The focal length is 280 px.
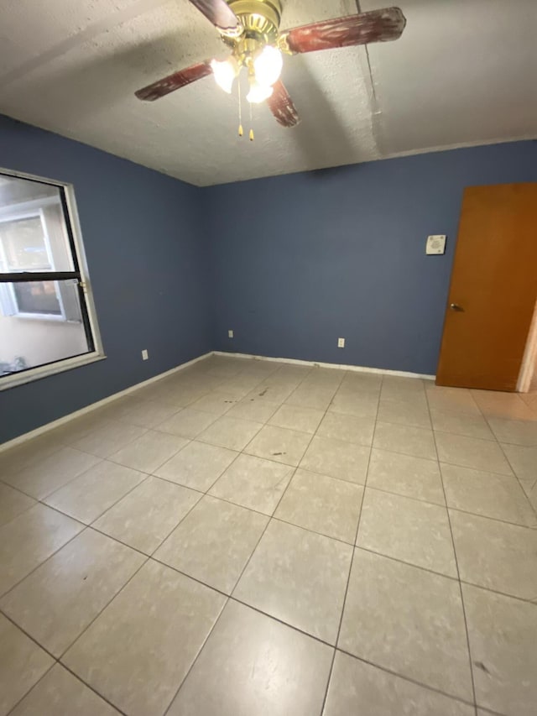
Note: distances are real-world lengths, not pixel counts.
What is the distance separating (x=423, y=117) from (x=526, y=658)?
307 cm

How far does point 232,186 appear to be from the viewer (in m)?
3.73

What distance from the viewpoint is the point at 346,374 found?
355cm

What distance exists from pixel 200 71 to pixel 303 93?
2.81ft

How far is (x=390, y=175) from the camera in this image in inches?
118

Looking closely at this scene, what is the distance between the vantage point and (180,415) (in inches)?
104

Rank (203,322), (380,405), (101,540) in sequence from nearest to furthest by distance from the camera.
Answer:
(101,540)
(380,405)
(203,322)

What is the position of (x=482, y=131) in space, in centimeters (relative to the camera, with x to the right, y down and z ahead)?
(180, -190, 238)

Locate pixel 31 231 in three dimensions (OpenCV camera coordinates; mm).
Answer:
(-2531, -1353, 3031)

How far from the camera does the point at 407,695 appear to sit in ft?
2.90

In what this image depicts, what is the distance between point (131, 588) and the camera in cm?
120

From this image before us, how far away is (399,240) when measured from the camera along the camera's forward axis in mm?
3111

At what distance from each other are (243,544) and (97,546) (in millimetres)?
721

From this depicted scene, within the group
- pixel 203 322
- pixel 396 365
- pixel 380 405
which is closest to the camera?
pixel 380 405

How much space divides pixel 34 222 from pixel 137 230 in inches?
41.6

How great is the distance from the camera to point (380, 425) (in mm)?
2391

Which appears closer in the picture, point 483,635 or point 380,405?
point 483,635

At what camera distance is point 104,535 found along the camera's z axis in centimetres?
146

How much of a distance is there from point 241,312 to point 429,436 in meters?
2.85

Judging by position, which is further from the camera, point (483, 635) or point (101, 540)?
point (101, 540)

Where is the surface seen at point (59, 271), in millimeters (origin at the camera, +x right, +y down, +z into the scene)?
(-1847, -762, 2504)

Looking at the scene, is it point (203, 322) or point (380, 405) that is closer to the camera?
point (380, 405)

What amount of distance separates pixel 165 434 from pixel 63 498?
773 millimetres
